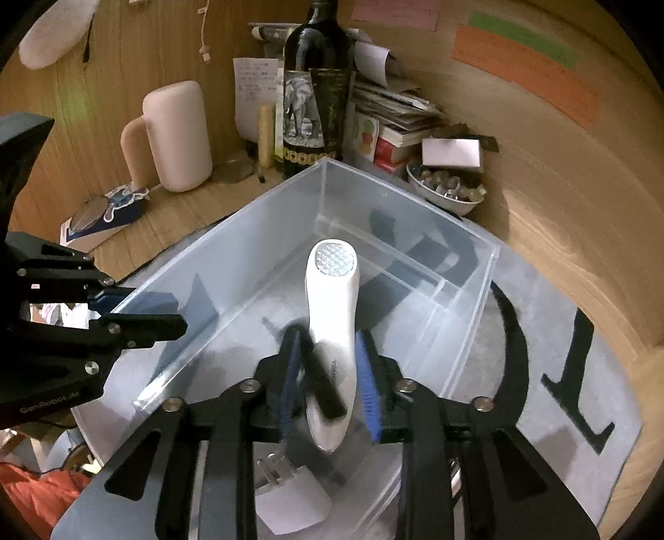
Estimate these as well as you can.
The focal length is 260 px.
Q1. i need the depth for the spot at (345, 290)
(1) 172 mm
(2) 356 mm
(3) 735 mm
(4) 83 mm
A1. (1)

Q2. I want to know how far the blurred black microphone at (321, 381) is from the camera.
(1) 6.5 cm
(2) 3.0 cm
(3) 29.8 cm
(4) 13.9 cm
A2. (4)

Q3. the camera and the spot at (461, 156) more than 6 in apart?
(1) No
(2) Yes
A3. (2)

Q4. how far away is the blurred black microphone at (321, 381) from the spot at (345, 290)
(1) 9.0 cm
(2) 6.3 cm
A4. (2)

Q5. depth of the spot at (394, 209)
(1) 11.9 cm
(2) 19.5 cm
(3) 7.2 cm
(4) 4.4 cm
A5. (2)

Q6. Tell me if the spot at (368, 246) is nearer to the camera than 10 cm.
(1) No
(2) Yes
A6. (1)

